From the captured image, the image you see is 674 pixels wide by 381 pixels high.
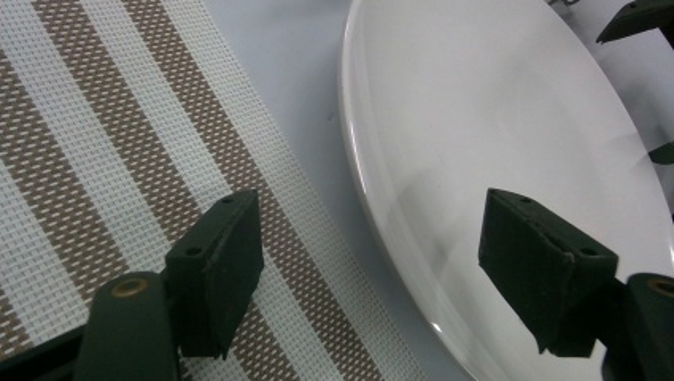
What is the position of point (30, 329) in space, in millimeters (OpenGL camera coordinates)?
(-70, -32, -78)

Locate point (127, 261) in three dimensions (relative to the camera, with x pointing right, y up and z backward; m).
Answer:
(-0.055, -0.019, -0.090)

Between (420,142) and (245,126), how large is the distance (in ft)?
0.229

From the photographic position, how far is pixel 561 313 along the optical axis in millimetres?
66

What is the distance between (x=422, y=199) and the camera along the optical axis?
0.429 feet

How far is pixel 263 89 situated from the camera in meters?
0.126

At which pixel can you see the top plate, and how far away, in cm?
[493,119], 17.3 cm

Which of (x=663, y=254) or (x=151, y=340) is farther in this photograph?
(x=663, y=254)

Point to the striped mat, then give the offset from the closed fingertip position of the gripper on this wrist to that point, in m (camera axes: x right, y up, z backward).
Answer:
[120,157], offset (-0.071, 0.017, 0.017)

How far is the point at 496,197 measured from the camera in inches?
3.45

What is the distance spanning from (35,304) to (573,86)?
26.4 cm

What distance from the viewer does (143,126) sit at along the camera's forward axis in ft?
0.336

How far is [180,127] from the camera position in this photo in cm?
10.8

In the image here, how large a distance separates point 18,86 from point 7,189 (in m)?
0.029

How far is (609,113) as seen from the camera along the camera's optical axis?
20.8 centimetres

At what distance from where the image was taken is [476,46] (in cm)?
17.8

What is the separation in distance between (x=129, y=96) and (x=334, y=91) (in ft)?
0.242

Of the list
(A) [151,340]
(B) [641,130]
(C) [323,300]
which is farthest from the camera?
(B) [641,130]

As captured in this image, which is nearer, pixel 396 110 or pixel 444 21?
pixel 396 110
